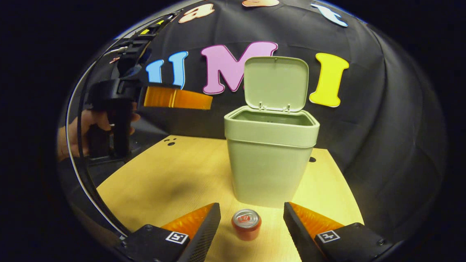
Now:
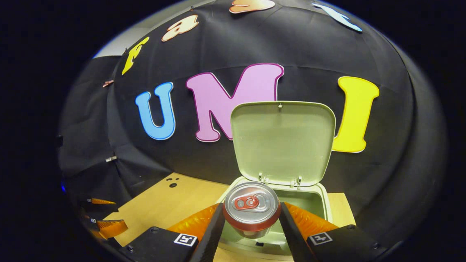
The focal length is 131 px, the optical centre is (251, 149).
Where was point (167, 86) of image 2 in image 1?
[182, 54]
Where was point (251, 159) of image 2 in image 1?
[254, 92]
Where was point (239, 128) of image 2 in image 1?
[247, 71]
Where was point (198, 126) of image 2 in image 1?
[207, 82]
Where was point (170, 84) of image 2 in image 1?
[185, 52]
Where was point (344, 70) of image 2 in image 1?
[323, 49]
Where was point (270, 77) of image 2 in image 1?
[267, 50]
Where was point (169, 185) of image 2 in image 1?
[168, 144]
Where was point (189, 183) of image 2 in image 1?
[186, 141]
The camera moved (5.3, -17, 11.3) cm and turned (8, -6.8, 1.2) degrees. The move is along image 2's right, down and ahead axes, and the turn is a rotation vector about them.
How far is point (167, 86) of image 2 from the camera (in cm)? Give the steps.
In image 1: (182, 54)
Lens distortion: too large to triangulate
Estimated depth ≈ 41.1 cm
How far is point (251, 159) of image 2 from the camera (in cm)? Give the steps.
In image 1: (254, 92)
Lens distortion: too large to triangulate
Estimated depth ≈ 27.9 cm
